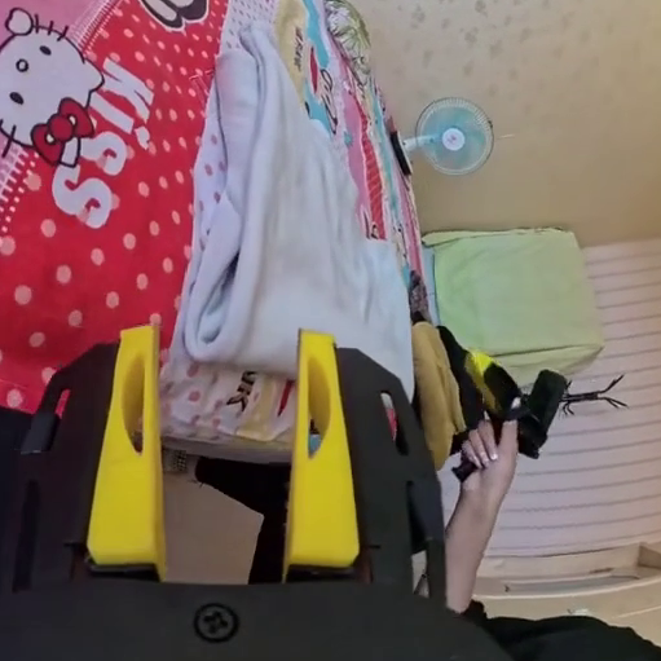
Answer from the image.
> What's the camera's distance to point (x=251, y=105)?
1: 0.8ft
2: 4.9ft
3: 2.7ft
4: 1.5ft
1
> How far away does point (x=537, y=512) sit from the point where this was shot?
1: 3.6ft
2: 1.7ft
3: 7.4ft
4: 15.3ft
3
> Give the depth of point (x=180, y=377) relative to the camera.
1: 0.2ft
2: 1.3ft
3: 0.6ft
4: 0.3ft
3
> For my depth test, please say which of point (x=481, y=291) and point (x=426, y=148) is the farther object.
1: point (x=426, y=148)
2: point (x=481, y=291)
2
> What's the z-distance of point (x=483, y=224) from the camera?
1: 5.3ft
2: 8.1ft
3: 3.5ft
2
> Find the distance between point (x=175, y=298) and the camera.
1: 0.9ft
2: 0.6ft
2
